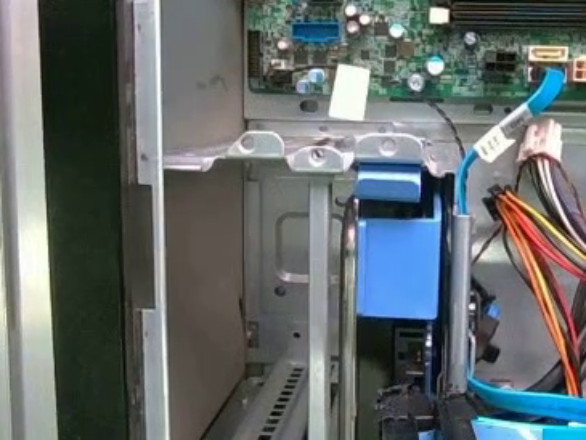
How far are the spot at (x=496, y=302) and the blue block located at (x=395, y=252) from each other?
6.8 inches.
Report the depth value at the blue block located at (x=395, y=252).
6.5 inches.
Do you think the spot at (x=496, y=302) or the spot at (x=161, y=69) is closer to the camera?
The spot at (x=161, y=69).
